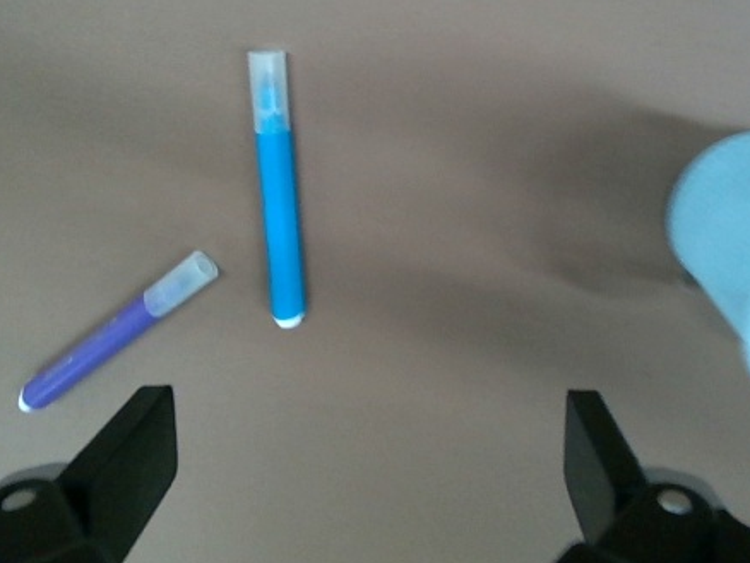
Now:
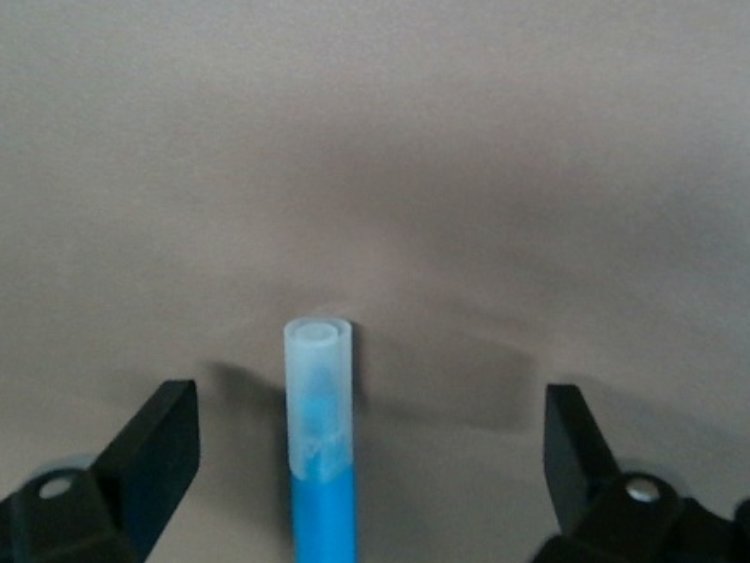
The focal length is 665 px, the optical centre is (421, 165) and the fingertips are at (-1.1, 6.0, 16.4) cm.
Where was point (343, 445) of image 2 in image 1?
[283, 117]
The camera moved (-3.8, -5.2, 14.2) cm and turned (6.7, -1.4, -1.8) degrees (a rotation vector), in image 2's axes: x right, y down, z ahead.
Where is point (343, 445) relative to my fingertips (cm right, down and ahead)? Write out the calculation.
In image 1: (283, 117)
Lens distortion: small
Without the rotation = (283, 117) rotated by (-6.7, 1.4, 1.8) degrees = (300, 191)
Disparity in y = 191 - 445 = -254 px
Pixels from centre = 191 - 165 = 26 px
Depth = (focal length · move down - pixels from centre · move ahead) / disparity = (665 · (-5.2) - 26 · 14.2) / (-254) = (-3458 - 369.2) / (-254) = -3827.2 / (-254) = 15.1 cm
Right of the camera = (x - centre x) · depth / focal length = (343 - 421) · 15.1 / 665 = -1.8 cm
Down from the camera = (y - centre y) · depth / focal length = (445 - 165) · 15.1 / 665 = 6.4 cm
Offset = (right, down, depth) - fingertips = (-1.8, 6.4, 15.1) - (-1.1, 6.0, 16.4) = (-0.7, 0.4, -1.3) cm
Is that point where the fingertips would close? yes
